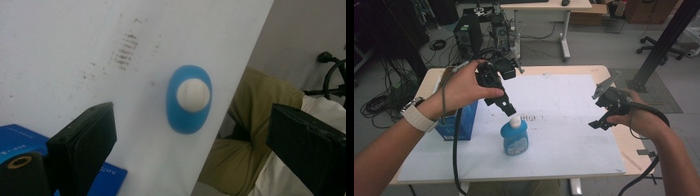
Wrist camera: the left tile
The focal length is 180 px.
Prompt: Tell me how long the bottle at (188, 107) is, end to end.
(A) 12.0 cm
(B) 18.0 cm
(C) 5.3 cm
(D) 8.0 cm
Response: D

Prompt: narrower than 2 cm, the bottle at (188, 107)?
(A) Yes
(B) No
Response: B

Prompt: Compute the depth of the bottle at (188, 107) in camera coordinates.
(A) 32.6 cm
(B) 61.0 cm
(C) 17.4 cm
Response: C

